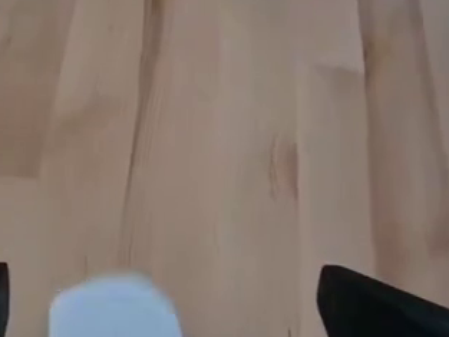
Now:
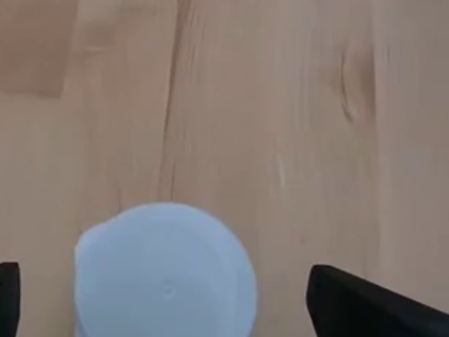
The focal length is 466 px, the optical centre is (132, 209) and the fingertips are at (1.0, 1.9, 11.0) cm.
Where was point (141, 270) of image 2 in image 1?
[100, 330]
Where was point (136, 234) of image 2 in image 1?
[96, 303]
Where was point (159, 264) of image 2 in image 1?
[113, 326]
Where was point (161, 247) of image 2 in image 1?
[115, 313]
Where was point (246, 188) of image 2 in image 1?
[190, 255]
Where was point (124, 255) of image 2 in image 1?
[88, 319]
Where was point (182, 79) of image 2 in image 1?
[141, 162]
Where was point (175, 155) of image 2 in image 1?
[133, 227]
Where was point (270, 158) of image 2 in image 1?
[211, 230]
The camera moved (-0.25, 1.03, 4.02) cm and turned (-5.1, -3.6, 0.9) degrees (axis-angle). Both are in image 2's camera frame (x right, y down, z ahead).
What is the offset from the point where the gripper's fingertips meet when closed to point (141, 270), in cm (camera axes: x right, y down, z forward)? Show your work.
In image 1: (100, 330)
Lens distortion: small
Without the rotation = (100, 330) rotated by (5.1, 3.6, -0.9) degrees = (131, 287)
Disparity in y = 287 - 270 = 17 px
Pixels from centre = 287 - 209 = 78 px
Depth = (focal length * move down - pixels from centre * move ahead) / disparity = (466 * 1.03 - 78 * 4.02) / 17 = (479.98 - 313.56) / 17 = 166.42 / 17 = 9.8 cm
Right of the camera = (x - centre x) * depth / focal length = (141 - 132) * 9.8 / 466 = 0.2 cm
Down from the camera = (y - centre y) * depth / focal length = (270 - 209) * 9.8 / 466 = 1.3 cm
From the fingertips = (right, down, depth) - fingertips = (0.2, 1.3, 9.8) - (1.0, 1.9, 11.0) = (-0.8, -0.6, -1.2) cm
Between the fingers? maybe
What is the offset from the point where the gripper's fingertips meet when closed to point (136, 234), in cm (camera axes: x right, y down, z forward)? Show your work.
In image 1: (96, 303)
Lens distortion: small
Without the rotation = (96, 303) rotated by (5.1, 3.6, -0.9) degrees = (127, 261)
Disparity in y = 261 - 234 = 27 px
Pixels from centre = 261 - 209 = 52 px
Depth = (focal length * move down - pixels from centre * move ahead) / disparity = (466 * 1.03 - 52 * 4.02) / 27 = (479.98 - 209.04) / 27 = 270.94 / 27 = 10.0 cm
Right of the camera = (x - centre x) * depth / focal length = (136 - 132) * 10.0 / 466 = 0.1 cm
Down from the camera = (y - centre y) * depth / focal length = (234 - 209) * 10.0 / 466 = 0.5 cm
From the fingertips = (right, down, depth) - fingertips = (0.1, 0.5, 10.0) - (1.0, 1.9, 11.0) = (-0.9, -1.4, -1.0) cm
Between the fingers? maybe
